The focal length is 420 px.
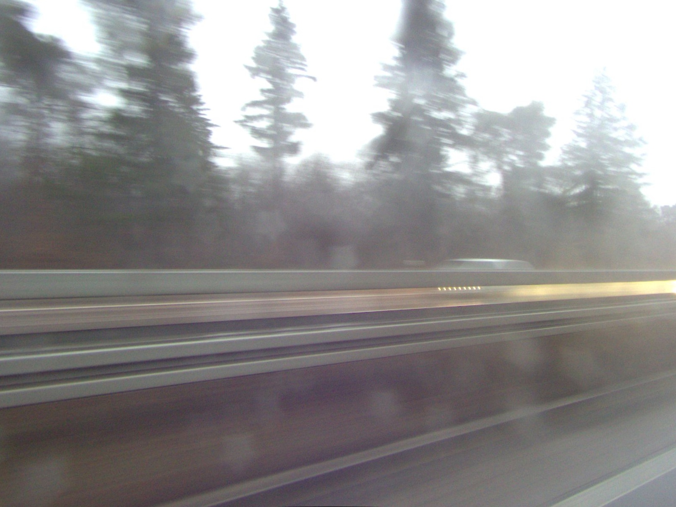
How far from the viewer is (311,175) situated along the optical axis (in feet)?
103

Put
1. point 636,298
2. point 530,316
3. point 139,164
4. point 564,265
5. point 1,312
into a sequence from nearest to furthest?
point 1,312 → point 530,316 → point 564,265 → point 636,298 → point 139,164

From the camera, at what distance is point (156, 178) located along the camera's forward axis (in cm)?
2483

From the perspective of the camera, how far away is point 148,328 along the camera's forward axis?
3.71m

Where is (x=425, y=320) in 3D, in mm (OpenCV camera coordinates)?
(944, 700, 4519)

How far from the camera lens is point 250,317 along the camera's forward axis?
4.32m

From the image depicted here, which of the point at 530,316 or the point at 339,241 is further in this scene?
the point at 339,241

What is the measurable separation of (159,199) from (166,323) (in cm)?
2625

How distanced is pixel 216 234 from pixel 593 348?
2993 cm

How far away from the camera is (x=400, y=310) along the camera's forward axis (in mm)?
5280

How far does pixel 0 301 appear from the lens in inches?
106

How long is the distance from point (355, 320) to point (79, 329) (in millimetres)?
2604

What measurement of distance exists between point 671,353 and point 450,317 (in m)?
3.34

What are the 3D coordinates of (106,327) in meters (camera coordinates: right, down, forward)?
(-1.97, 0.61, 3.51)

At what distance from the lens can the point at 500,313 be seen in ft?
16.8

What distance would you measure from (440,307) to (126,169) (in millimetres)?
25255

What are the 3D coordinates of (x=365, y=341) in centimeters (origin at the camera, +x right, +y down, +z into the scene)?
(27, 82, 403)

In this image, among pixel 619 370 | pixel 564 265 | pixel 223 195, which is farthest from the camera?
pixel 223 195

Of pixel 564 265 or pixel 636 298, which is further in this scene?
pixel 636 298

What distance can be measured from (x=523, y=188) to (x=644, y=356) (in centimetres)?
4019

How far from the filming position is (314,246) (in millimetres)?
32413

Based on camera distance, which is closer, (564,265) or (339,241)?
(564,265)

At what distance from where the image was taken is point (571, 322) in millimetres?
5757
